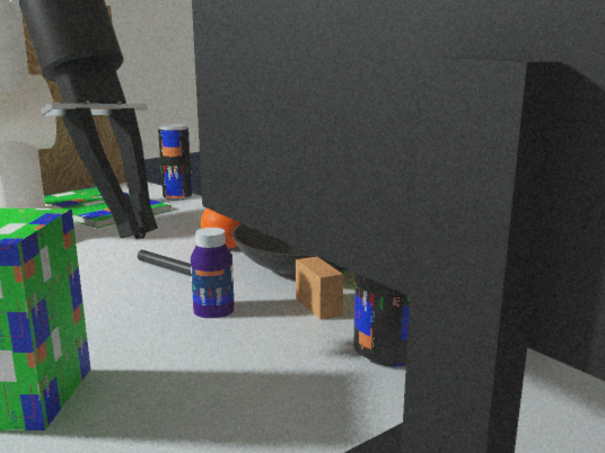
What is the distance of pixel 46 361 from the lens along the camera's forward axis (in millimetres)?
484

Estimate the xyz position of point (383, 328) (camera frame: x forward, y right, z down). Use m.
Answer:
(0.550, 0.073, 0.092)

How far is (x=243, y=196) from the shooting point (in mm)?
482

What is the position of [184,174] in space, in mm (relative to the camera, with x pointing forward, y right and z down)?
(1154, -213, -95)

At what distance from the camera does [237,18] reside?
44.6cm

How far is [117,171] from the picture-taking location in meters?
1.369

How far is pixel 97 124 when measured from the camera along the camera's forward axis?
1.315m

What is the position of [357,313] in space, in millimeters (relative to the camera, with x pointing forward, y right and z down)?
(571, 51, 81)

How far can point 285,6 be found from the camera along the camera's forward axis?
0.398 metres

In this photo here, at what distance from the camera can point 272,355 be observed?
590mm

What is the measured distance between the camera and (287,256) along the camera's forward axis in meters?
0.727

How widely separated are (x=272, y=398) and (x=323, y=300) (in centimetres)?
16.2

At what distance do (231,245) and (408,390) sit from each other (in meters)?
0.579

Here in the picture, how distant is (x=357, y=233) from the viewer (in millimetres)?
377
